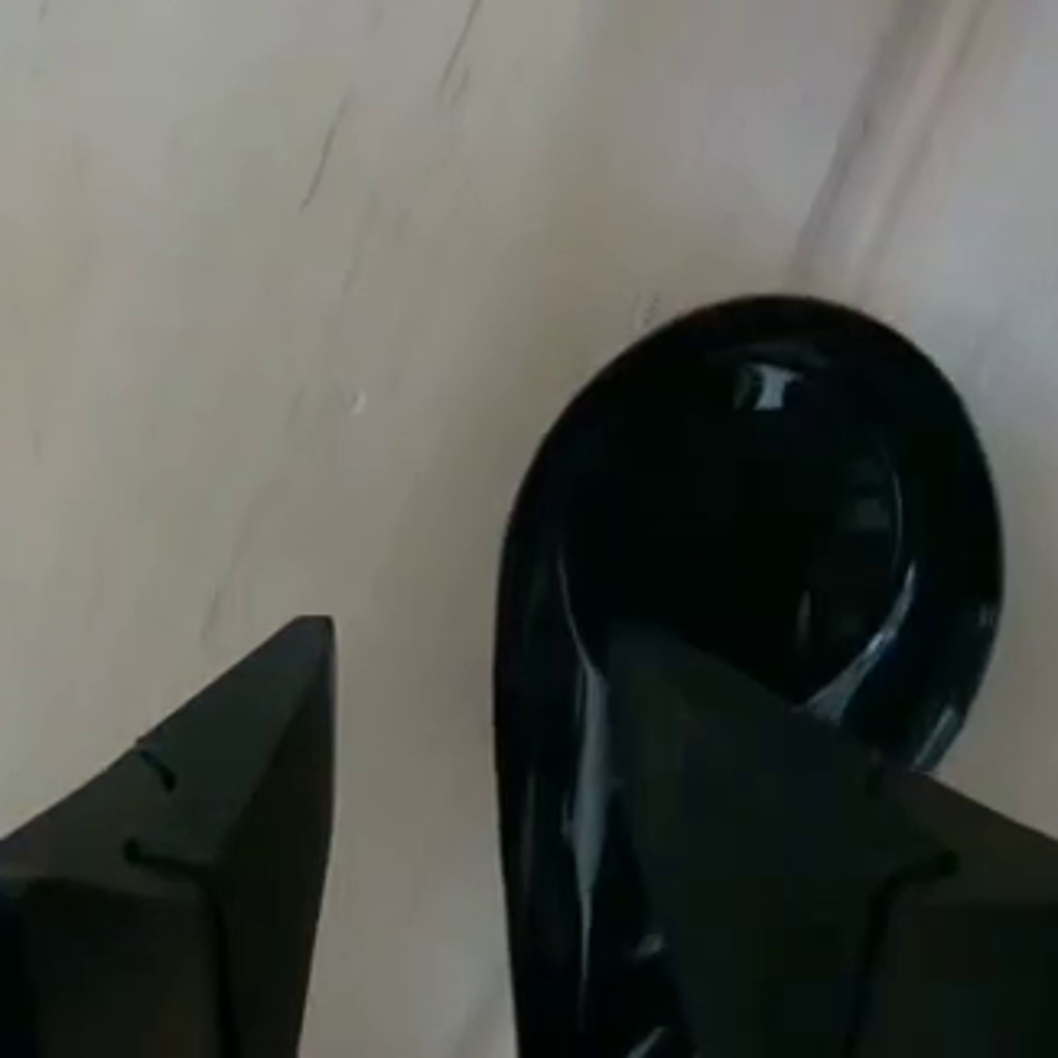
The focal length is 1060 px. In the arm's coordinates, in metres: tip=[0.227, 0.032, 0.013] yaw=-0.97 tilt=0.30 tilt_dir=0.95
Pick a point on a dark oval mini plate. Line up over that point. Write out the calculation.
Dark oval mini plate: at (776, 542)
Spot straight below the gripper: (476, 638)
Error right in the picture: about 0.033 m
Error up in the picture: about 0.013 m
Picture right, in the arm's axes = (cos(yaw), sin(yaw)) = (cos(-0.97), sin(-0.97)) = (0.565, -0.825)
Picture up, in the arm's axes = (-sin(yaw), cos(yaw)) = (0.825, 0.565)
Move = error right * picture right + error up * picture up = 0.033 * (0.565, -0.825) + 0.013 * (0.825, 0.565) = (0.029, -0.020) m
New position = tip + move = (0.227, 0.032) + (0.029, -0.020) = (0.256, 0.012) m
Length of the move = sqrt(0.029^2 + (-0.020)^2) = 0.035 m
Lined up before the move (within 0.02 m)? 0.035 >= 0.02, so no
